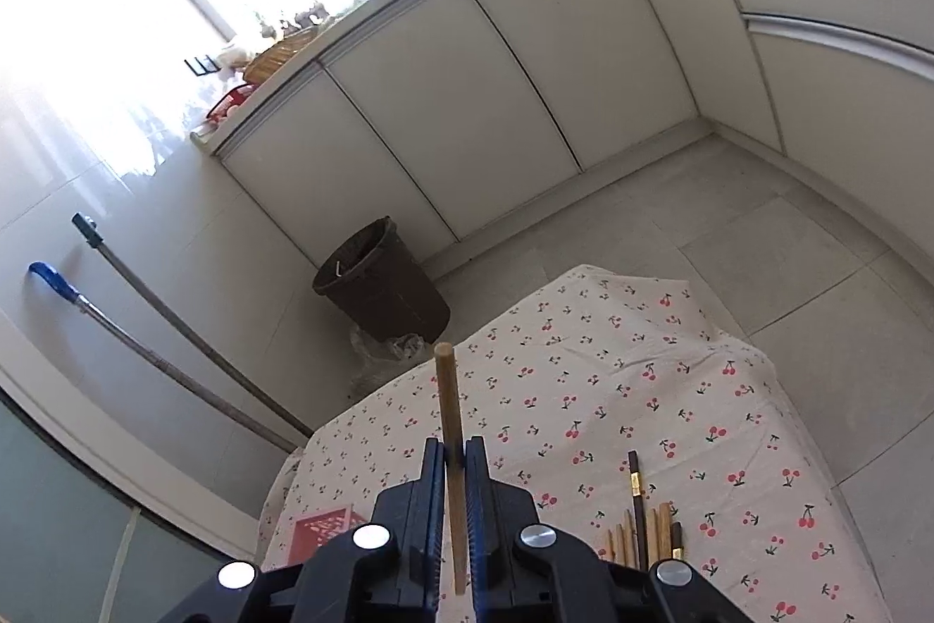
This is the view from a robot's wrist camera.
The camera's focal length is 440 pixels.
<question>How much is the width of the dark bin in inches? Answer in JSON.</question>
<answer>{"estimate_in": 8.5}</answer>
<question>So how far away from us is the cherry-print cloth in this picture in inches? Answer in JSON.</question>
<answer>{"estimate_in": 15.9}</answer>
